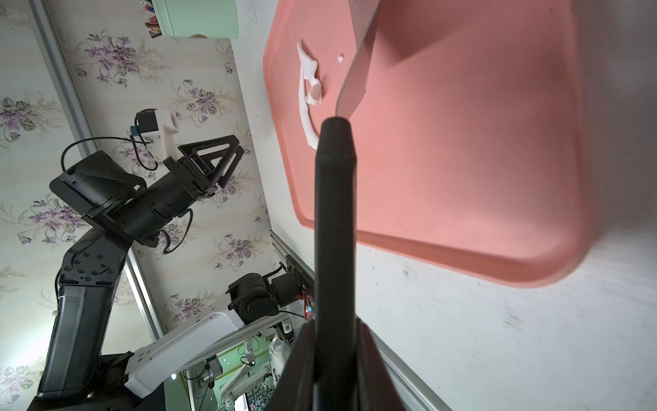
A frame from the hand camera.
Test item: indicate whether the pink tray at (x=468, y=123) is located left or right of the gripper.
Right.
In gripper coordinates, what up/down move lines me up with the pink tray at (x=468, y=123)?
2.7 in up.
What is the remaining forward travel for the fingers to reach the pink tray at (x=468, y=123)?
2.7 in.
